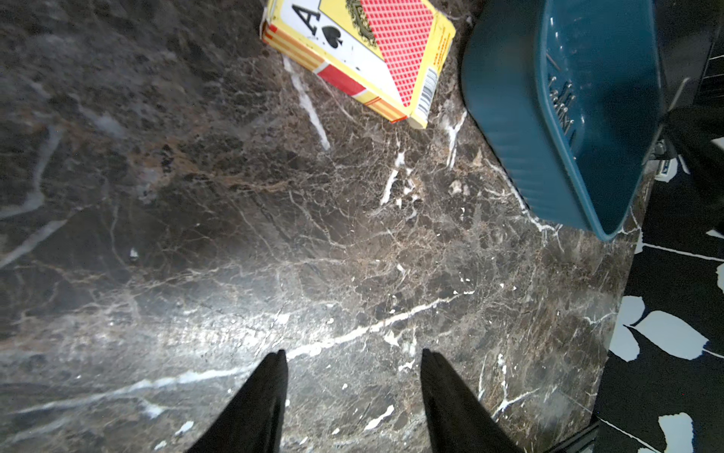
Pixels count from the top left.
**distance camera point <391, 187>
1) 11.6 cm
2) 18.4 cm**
2

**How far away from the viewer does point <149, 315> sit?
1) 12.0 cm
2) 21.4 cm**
1

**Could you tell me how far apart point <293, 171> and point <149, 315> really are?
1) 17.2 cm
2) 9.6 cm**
2

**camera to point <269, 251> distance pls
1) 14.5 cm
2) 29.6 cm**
1

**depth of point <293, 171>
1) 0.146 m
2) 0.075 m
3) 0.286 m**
1

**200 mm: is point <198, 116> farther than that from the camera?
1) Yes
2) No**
2

